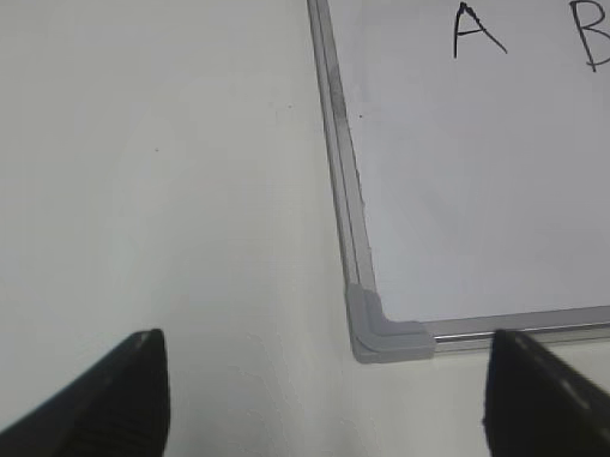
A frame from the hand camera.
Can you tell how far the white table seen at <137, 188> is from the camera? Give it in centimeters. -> 46.0 cm
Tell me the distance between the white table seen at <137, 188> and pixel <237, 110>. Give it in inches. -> 4.4 in
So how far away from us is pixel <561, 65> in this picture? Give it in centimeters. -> 50.3 cm
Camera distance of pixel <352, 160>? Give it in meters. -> 0.455 m
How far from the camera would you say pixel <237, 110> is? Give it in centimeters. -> 50.6 cm
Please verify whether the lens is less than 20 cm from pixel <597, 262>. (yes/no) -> No
